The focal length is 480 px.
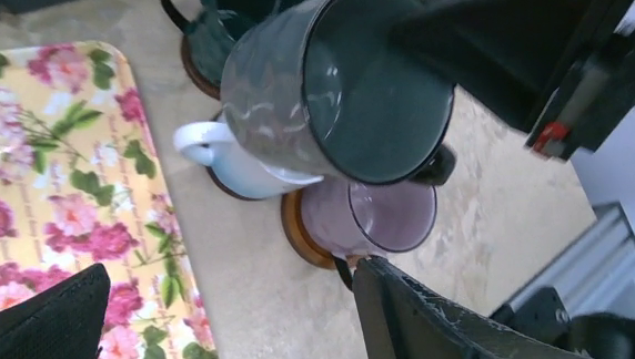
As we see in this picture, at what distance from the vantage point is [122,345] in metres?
0.345

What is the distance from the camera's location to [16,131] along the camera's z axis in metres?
0.334

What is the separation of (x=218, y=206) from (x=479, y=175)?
0.328 m

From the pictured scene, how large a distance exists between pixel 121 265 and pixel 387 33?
259mm

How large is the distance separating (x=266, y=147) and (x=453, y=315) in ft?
0.507

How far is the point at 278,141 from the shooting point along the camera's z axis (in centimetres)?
22.3

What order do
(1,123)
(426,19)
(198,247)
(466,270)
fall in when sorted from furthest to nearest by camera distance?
1. (466,270)
2. (198,247)
3. (1,123)
4. (426,19)

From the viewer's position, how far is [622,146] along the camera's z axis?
0.678 meters

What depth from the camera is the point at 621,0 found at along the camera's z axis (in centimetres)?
15.3

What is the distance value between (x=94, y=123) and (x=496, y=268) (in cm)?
46.0

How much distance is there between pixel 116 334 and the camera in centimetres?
34.4

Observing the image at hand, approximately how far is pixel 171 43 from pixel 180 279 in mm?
208

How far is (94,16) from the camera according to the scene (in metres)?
0.385

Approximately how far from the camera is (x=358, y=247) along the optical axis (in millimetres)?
395

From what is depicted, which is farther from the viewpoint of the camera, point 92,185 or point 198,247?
point 198,247

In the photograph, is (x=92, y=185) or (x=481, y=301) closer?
(x=92, y=185)

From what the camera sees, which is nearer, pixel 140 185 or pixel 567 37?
pixel 567 37

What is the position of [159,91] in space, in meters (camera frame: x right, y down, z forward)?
(-0.137, -0.076, 0.402)

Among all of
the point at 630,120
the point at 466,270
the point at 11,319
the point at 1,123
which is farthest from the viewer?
the point at 630,120

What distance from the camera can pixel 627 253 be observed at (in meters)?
0.702

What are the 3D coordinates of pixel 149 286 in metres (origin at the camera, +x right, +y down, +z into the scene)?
(-0.134, 0.085, 0.364)

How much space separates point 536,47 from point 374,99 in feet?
0.287

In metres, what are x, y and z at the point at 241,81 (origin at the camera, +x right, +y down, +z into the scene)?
(-0.039, -0.049, 0.238)
